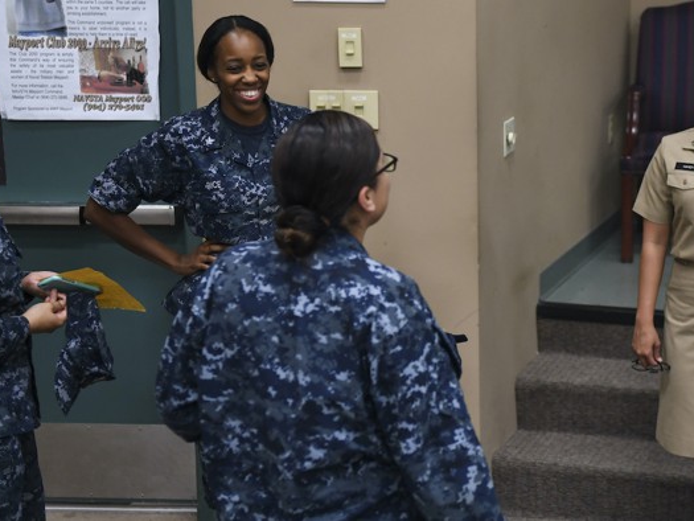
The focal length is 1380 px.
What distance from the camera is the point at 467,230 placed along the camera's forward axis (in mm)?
3731

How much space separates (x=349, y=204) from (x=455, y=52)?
173cm

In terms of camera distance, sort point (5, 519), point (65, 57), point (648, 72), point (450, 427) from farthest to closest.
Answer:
point (648, 72), point (65, 57), point (5, 519), point (450, 427)

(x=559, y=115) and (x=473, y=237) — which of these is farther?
(x=559, y=115)

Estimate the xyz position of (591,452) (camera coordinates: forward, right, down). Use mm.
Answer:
(3985, 712, 561)

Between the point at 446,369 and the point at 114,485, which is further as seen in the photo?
the point at 114,485

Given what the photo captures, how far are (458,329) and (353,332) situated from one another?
75.2 inches

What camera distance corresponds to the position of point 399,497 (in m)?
2.01

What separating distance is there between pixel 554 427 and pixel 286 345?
2349 mm

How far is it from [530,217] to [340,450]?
240cm

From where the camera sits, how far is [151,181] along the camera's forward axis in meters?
3.34

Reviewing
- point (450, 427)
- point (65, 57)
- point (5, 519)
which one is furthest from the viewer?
point (65, 57)

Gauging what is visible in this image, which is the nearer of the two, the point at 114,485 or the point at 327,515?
the point at 327,515

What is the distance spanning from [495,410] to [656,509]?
0.54 metres

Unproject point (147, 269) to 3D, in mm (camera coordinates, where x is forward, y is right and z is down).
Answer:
(4033, -577, 25)

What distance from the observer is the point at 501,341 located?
158 inches

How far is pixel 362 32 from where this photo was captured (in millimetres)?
3658

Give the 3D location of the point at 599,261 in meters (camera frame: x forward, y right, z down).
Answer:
(4.98, 0.92, 0.00)

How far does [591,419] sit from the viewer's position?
410 cm

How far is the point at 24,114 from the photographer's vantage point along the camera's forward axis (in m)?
4.00

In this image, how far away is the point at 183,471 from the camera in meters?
4.43

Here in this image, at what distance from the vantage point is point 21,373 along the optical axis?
279 cm

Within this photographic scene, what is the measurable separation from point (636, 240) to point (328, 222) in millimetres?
3565
